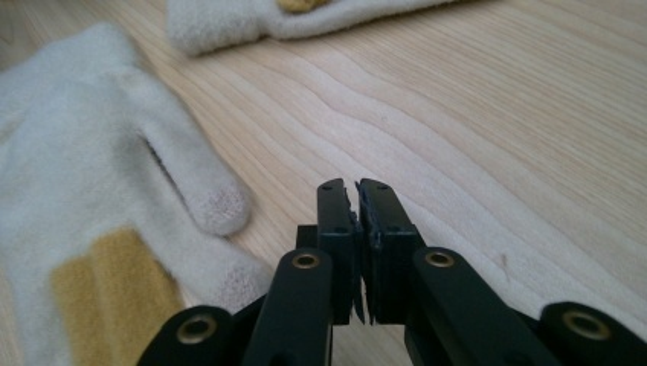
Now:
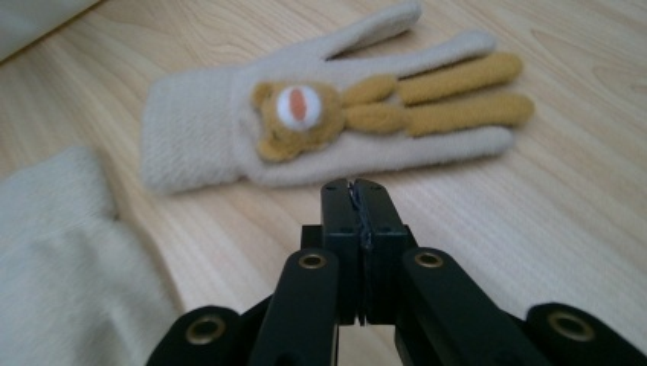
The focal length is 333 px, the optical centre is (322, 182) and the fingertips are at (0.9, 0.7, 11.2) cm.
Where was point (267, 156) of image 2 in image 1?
[285, 3]
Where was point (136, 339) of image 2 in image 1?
[168, 144]
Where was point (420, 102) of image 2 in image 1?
out of view
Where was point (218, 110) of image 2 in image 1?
out of view
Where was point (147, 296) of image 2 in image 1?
[176, 123]
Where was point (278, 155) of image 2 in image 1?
[296, 2]
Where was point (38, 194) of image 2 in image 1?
[72, 53]
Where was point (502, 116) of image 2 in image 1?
out of view
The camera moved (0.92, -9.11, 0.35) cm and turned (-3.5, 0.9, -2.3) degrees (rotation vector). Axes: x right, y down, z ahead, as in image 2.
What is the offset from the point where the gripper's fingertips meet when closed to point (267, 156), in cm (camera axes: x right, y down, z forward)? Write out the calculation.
In image 1: (285, 3)
Lens distortion: small
Corrected for the turn = (285, 3) rotated by (3.5, -0.9, 2.3) degrees = (286, -26)
Disparity in y = -26 - 156 = -182 px
Pixels from centre = -26 - 182 = -208 px
Depth = (focal length * move down - pixels from centre * move ahead) / disparity = (333 * (-9.11) - (-208) * 0.35) / (-182) = (-3033.63 - (-72.8)) / (-182) = -2960.83 / (-182) = 16.3 cm
Right of the camera = (x - centre x) * depth / focal length = (267 - 322) * 16.3 / 333 = -2.7 cm
Down from the camera = (y - centre y) * depth / focal length = (156 - 182) * 16.3 / 333 = -1.3 cm
From the fingertips = (right, down, depth) - fingertips = (-2.7, -1.3, 16.3) - (0.9, 0.7, 11.2) = (-3.6, -2.0, 5.1) cm
Between the fingers? no
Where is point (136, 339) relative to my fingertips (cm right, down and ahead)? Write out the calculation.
In image 1: (168, 144)
Lens distortion: small
Corrected for the turn = (168, 144) rotated by (3.5, -0.9, 2.3) degrees = (162, 116)
Disparity in y = 116 - 339 = -223 px
Pixels from centre = 116 - 182 = -66 px
Depth = (focal length * move down - pixels from centre * move ahead) / disparity = (333 * (-9.11) - (-66) * 0.35) / (-223) = (-3033.63 - (-23.1)) / (-223) = -3010.53 / (-223) = 13.5 cm
Right of the camera = (x - centre x) * depth / focal length = (136 - 322) * 13.5 / 333 = -7.5 cm
Down from the camera = (y - centre y) * depth / focal length = (339 - 182) * 13.5 / 333 = 6.4 cm
From the fingertips = (right, down, depth) - fingertips = (-7.5, 6.4, 13.5) - (0.9, 0.7, 11.2) = (-8.4, 5.7, 2.3) cm
Between the fingers? no
